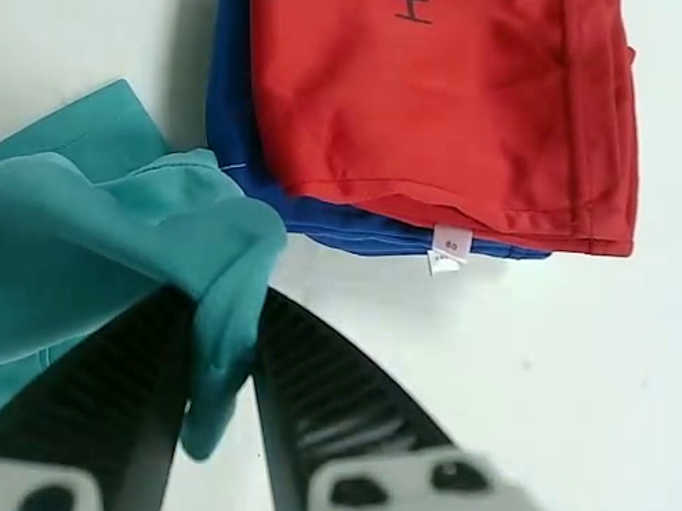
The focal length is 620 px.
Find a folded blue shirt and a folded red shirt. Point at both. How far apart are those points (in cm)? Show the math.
Folded blue shirt: at (231, 75), depth ≈ 25.8 cm
Folded red shirt: at (427, 61), depth ≈ 25.5 cm
Gap in the image plane ≈ 8.0 cm
Depth gap = 25.8 - 25.5 = 0.3 cm
Total distance = √(gap in the image plane² + depth gap²) = √(8.0² + 0.3²) = 8.0 cm
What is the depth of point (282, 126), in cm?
23.1
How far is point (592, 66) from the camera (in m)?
0.25
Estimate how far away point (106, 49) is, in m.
0.29
